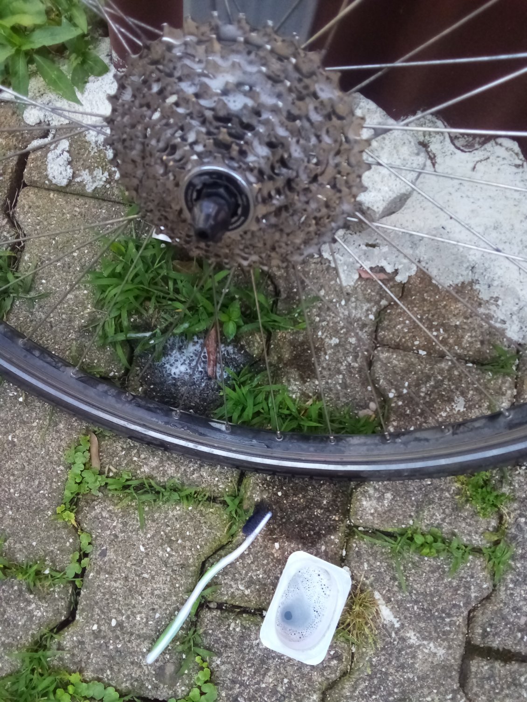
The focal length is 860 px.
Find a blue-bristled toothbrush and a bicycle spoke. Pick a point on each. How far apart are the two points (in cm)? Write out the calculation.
Blue-bristled toothbrush: at (206, 578), depth ≈ 74.0 cm
Bicycle spoke: at (314, 354), depth ≈ 72.5 cm
Difference across the image ≈ 21.3 cm
Depth difference = 74.0 − 72.5 = 1.5 cm
Distance = √(difference across the image² + depth difference²) = √(21.3² + 1.5²) = 21.4 cm
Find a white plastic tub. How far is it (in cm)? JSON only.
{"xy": [305, 609], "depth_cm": 74.4}
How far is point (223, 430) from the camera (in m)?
0.71
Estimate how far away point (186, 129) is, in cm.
53.3
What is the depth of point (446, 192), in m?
0.76
